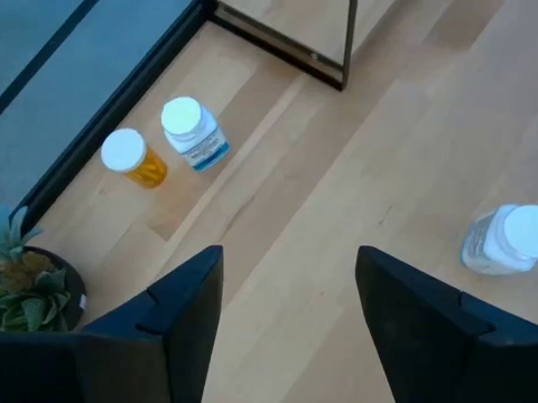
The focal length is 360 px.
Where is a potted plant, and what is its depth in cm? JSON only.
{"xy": [22, 294], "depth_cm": 30.1}
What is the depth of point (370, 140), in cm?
38.5
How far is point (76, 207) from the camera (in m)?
0.421
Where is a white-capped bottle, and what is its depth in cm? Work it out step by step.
Pixel: (192, 130)
Endpoints: (171, 145), (213, 118)
Apparent size = √((213 − 171)² + (145 − 118)²) = 50 px
Physical size ≈ 4.8 cm
Distance from the camera = focal length × physical size / apparent size = 360 × 4.8 / 50 = 34.6 cm
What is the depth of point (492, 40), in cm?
39.1
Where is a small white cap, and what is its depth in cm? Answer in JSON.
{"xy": [124, 144], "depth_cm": 35.5}
